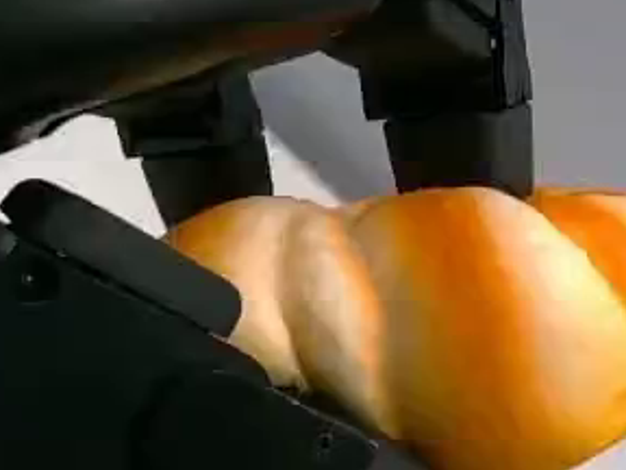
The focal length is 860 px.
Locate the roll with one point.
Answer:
(453, 329)

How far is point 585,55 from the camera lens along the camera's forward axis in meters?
0.397

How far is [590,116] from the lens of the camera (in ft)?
1.346

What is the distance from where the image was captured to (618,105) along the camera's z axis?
0.403 meters

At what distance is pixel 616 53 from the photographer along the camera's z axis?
39.1cm

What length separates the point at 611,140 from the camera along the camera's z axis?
0.412 m

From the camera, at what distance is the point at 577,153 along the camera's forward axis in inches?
16.59
